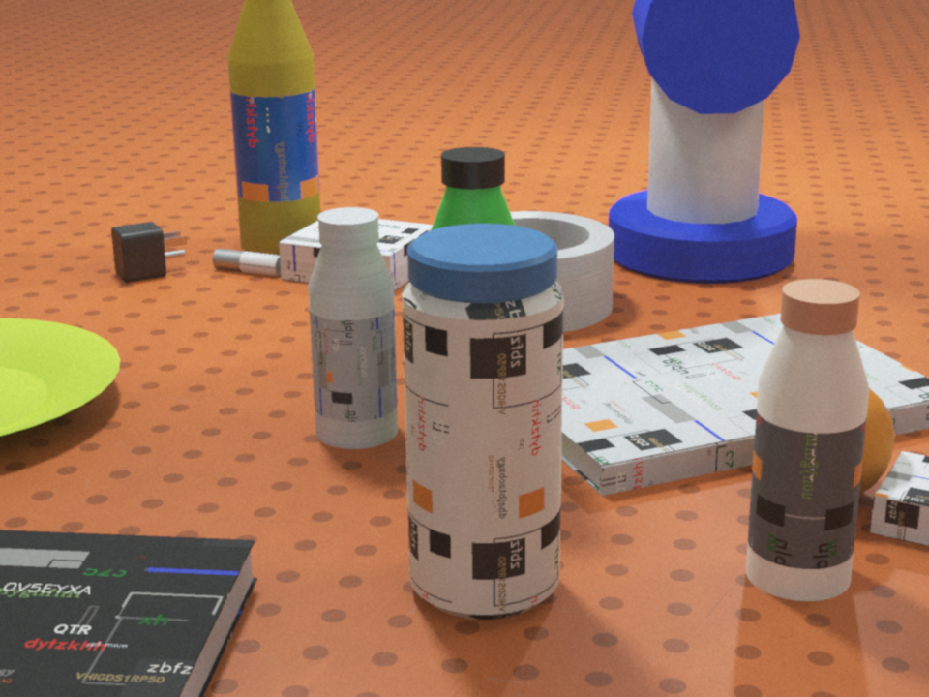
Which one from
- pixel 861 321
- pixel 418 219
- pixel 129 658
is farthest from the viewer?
pixel 418 219

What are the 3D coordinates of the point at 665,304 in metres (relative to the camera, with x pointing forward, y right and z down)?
(0.953, 0.130, -0.029)

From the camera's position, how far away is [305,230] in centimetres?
102.0

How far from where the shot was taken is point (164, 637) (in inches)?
21.71

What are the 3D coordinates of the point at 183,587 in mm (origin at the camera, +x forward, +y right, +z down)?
(586, -112, 95)

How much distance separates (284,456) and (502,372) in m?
0.223

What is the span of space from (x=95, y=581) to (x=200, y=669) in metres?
0.070

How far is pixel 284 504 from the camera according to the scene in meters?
0.694

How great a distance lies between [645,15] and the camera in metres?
0.944

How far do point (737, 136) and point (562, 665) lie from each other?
0.514m

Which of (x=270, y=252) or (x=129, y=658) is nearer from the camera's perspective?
(x=129, y=658)

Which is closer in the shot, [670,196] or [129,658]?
[129,658]

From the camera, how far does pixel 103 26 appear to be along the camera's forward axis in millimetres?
2074

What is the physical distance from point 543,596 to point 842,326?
16.1 centimetres

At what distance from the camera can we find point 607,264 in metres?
0.917

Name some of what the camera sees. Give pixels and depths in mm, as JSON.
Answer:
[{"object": "battery", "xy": [247, 261], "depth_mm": 1014}]

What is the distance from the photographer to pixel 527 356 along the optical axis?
554 millimetres

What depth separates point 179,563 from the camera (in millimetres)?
603
